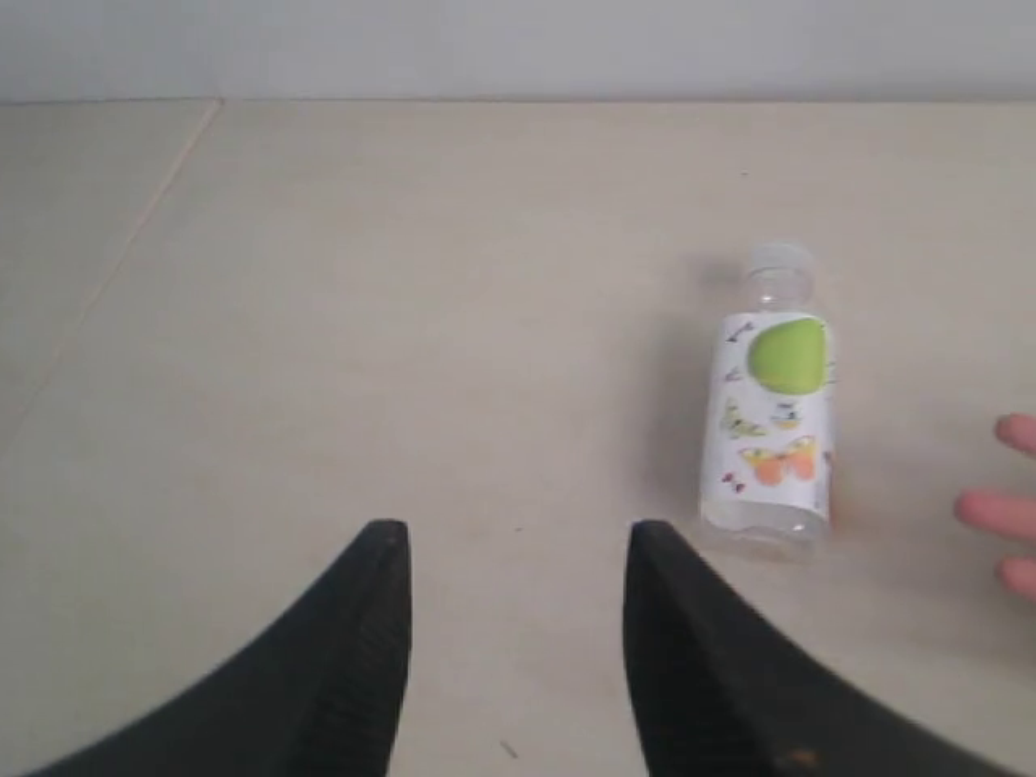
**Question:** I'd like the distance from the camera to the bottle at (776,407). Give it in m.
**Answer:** 0.412

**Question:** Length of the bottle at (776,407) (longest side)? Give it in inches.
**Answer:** 6.9

